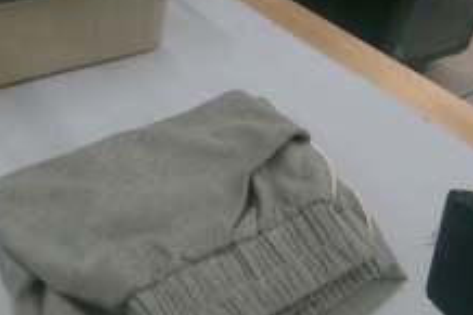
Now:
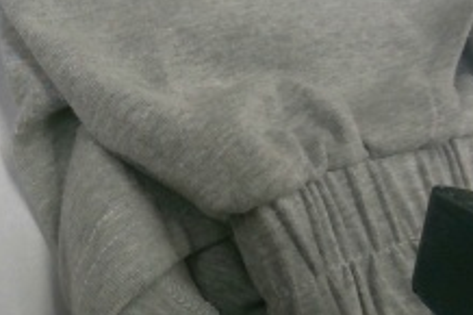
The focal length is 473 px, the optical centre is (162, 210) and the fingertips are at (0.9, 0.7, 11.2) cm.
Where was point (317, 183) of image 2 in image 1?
[161, 283]
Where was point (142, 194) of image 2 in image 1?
[80, 311]
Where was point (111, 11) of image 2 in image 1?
[54, 227]
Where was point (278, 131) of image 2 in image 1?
[137, 263]
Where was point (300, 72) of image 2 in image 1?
[161, 230]
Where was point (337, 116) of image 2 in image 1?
[167, 249]
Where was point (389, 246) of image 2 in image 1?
[207, 305]
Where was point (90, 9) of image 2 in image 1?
[43, 229]
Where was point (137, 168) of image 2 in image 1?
[74, 298]
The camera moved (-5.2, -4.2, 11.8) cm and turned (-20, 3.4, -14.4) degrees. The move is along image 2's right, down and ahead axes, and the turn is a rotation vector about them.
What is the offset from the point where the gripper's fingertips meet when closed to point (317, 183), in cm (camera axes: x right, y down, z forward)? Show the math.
Match in image 1: (161, 283)
Lens distortion: small
With the camera's turn undone = (161, 283) rotated by (20, -3.4, 14.4) degrees = (135, 112)
Disparity in x = 135 - 317 = -182 px
Pixels from centre = 135 - 162 = -27 px
Depth = (focal length * move right - pixels from centre * move ahead) / disparity = (473 * (-5.2) - (-27) * 11.8) / (-182) = (-2459.6 - (-318.6)) / (-182) = -2141 / (-182) = 11.8 cm
Right of the camera = (x - centre x) * depth / focal length = (317 - 162) * 11.8 / 473 = 3.9 cm
Down from the camera = (y - centre y) * depth / focal length = (183 - 210) * 11.8 / 473 = -0.7 cm
From the fingertips = (right, down, depth) - fingertips = (3.9, -0.7, 11.8) - (0.9, 0.7, 11.2) = (3.0, -1.4, 0.6) cm
Between the fingers? maybe
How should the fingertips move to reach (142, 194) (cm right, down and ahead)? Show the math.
Match in image 1: (80, 311)
Lens distortion: small
With the camera's turn undone = (80, 311) rotated by (20, -3.4, 14.4) degrees = (49, 118)
Disparity in x = 49 - 142 = -93 px
Pixels from centre = 49 - 162 = -113 px
Depth = (focal length * move right - pixels from centre * move ahead) / disparity = (473 * (-5.2) - (-113) * 11.8) / (-93) = (-2459.6 - (-1333.4)) / (-93) = -1126.2 / (-93) = 12.1 cm
Right of the camera = (x - centre x) * depth / focal length = (142 - 162) * 12.1 / 473 = -0.5 cm
Down from the camera = (y - centre y) * depth / focal length = (194 - 210) * 12.1 / 473 = -0.4 cm
From the fingertips = (right, down, depth) - fingertips = (-0.5, -0.4, 12.1) - (0.9, 0.7, 11.2) = (-1.4, -1.1, 0.9) cm
Between the fingers? maybe
